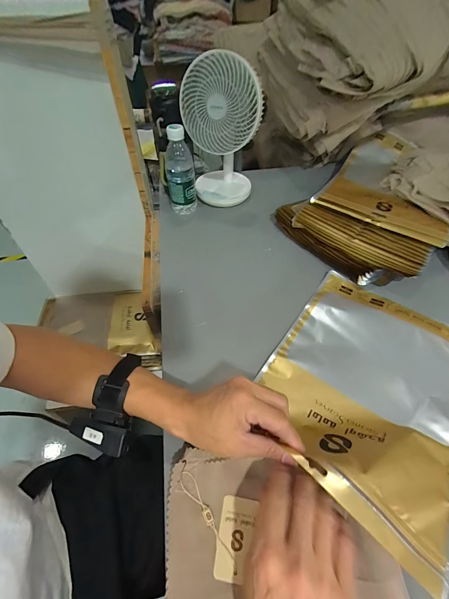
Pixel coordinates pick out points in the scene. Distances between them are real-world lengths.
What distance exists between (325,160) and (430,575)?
0.824 meters

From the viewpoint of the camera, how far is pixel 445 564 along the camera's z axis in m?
0.235

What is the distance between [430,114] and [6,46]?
3.214ft

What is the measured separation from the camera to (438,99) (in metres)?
0.697

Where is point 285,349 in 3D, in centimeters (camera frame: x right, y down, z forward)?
(9.3, 7.6, 42.5)

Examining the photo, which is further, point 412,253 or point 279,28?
point 279,28

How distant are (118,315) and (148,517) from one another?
542mm

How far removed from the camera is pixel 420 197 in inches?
23.33

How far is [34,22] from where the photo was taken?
40.3cm

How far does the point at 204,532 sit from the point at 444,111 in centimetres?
110.3

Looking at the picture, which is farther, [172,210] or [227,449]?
[172,210]

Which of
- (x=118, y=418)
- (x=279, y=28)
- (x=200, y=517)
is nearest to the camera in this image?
(x=200, y=517)

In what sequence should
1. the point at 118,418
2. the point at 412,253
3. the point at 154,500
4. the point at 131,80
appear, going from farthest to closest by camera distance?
the point at 131,80 > the point at 412,253 > the point at 154,500 > the point at 118,418

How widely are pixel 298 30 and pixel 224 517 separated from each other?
0.897 meters

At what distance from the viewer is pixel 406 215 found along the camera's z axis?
551mm

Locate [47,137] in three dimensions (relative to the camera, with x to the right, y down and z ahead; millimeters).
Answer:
(-388, -353, 614)

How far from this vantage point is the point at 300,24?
24.30 inches

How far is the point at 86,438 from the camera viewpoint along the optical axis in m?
0.316

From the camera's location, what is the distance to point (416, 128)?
31.16 inches

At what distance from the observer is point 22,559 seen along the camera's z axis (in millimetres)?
268

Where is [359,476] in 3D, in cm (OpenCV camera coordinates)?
(12.9, 16.8, 26.8)

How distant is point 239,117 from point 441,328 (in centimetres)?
50.8

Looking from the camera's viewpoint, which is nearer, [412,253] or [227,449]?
[227,449]
